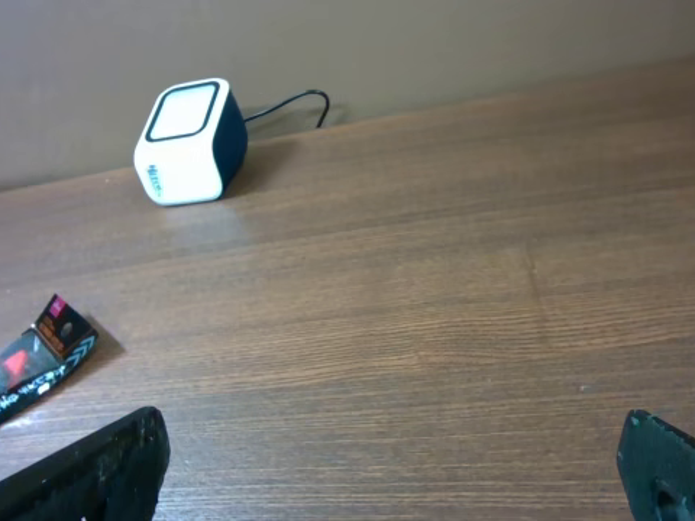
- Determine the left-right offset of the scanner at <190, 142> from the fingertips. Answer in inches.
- Left 7.9 inches.
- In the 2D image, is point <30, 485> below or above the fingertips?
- Below.
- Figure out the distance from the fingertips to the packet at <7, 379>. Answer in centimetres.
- 33.8 centimetres.
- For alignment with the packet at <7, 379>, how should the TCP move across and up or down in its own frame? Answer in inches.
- Left 10.2 inches / down 5.2 inches.
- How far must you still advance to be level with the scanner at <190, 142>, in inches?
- 15.4 inches.
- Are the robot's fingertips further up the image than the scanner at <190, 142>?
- No.
